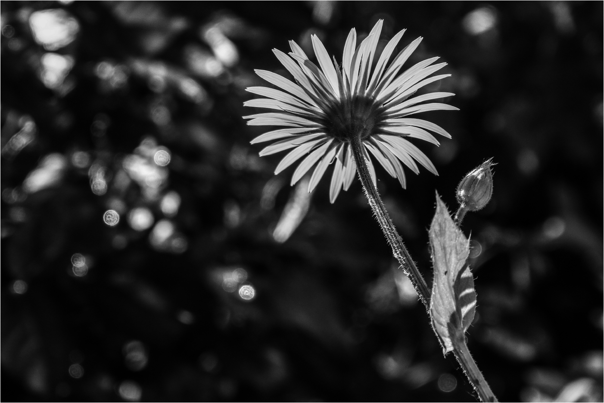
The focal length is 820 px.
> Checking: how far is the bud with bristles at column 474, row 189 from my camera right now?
8.4 in or so.
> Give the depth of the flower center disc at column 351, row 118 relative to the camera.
The depth is 8.2 in.
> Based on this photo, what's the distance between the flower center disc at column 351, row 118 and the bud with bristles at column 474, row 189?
About 1.5 in.
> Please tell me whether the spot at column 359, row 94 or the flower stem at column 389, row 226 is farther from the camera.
The spot at column 359, row 94 is farther.
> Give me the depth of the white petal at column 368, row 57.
Its depth is about 8.5 in.
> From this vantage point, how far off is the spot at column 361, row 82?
I'd estimate 8.4 in.
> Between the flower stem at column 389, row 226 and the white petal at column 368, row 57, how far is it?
approx 2.2 in
